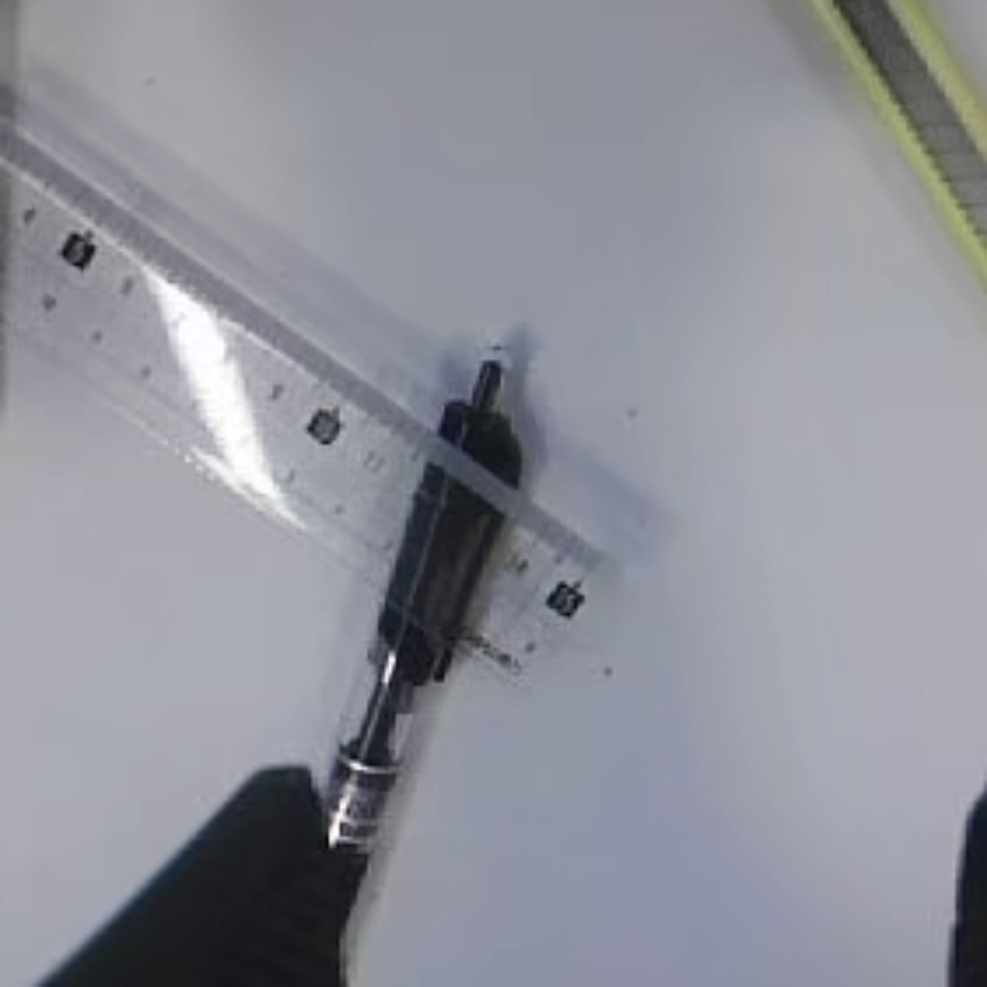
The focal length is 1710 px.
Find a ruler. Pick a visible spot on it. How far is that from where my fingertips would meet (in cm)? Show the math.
Where the fingertips would meet: pixel (632, 813), depth ≈ 12.1 cm
Ruler: pixel (89, 271), depth ≈ 28.8 cm
Ahead = object depth − fingertip depth = 28.8 − 12.1 = 16.7 cm
Right of the fingertips ≈ -9.2 cm
Down from the fingertips ≈ -5.6 cm
Straight-line distance = √(ahead² + right² + down²) = √(16.7² + (-9.2)² + (-5.6)²) = 19.9 cm
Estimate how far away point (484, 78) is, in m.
0.284
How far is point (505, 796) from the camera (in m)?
0.310
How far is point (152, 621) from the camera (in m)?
0.311
